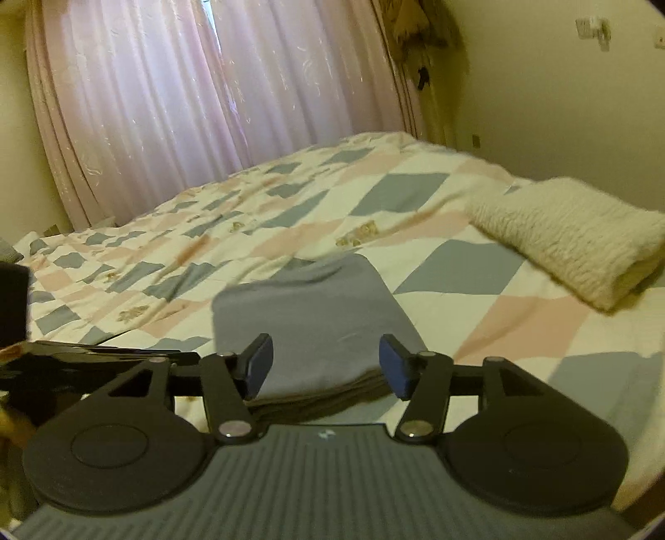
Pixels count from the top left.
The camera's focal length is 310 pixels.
Compared with the grey garment at pixel x=316, y=320, pixel x=426, y=47 is farther from the lens by 1.17 metres.
Measured in 3D, the distance from the bed at pixel x=520, y=320 to pixel x=426, y=47 is 1.91 metres.
The Euclidean distance from the rolled cream fleece blanket at pixel x=574, y=237 to pixel x=533, y=111 measures 1.43 metres.
Relative to the camera, the rolled cream fleece blanket at pixel x=574, y=237 sits at a depth of 0.27 metres.
